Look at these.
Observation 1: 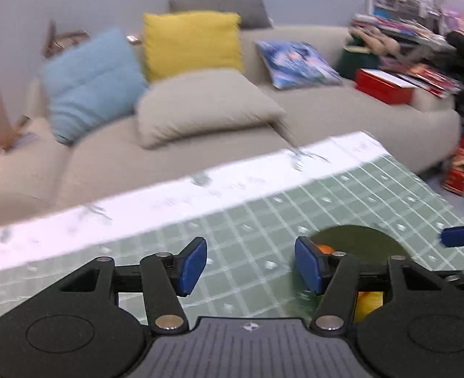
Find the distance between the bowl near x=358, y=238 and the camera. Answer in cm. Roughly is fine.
40
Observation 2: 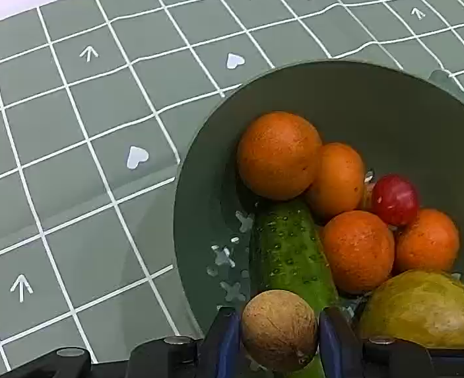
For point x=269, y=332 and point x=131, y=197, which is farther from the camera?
point x=131, y=197
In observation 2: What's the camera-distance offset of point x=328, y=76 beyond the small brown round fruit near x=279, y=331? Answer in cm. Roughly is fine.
12
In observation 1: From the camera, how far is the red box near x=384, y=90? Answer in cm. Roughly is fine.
97
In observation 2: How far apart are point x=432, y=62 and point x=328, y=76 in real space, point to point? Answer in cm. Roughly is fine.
17
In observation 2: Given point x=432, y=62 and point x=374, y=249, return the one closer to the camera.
point x=374, y=249
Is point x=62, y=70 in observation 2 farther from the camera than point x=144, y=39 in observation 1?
No.
